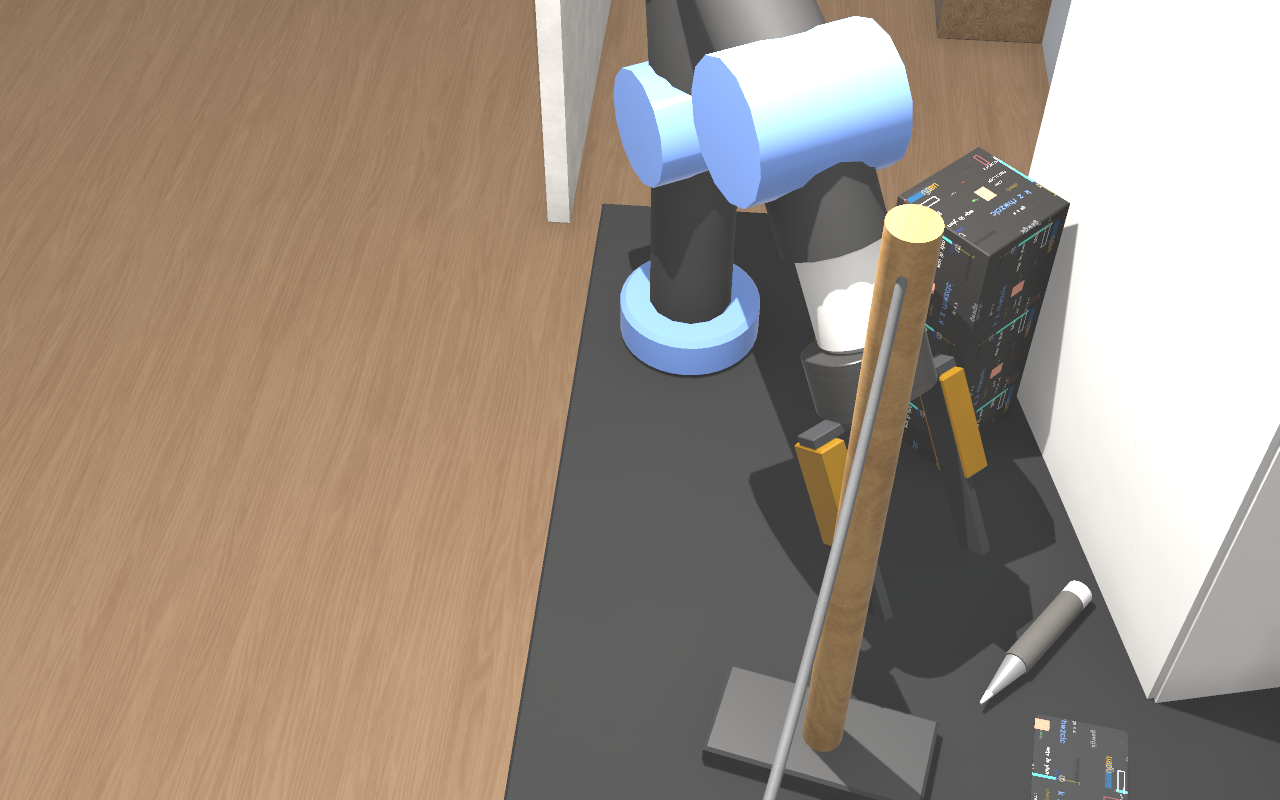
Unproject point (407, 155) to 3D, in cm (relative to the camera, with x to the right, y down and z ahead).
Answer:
(-35.5, -37.3, 225.8)

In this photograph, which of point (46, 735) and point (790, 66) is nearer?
point (790, 66)

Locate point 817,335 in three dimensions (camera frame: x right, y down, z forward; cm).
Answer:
(9.4, -3.4, 78.6)

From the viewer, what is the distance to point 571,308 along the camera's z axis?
203.1cm

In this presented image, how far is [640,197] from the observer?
7.190 feet

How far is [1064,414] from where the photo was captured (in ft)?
3.197

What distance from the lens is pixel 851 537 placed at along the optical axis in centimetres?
70.3

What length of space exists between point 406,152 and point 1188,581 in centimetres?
165.8

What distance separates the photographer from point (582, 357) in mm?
1085

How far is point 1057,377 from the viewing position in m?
0.980

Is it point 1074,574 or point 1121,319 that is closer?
point 1121,319

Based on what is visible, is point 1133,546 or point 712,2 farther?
point 1133,546

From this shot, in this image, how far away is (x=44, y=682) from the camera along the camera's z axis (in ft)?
5.342

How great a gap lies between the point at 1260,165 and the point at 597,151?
1.628m

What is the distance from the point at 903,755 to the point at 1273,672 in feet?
0.765

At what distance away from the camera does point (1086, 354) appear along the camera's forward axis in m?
0.928

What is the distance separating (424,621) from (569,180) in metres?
0.721
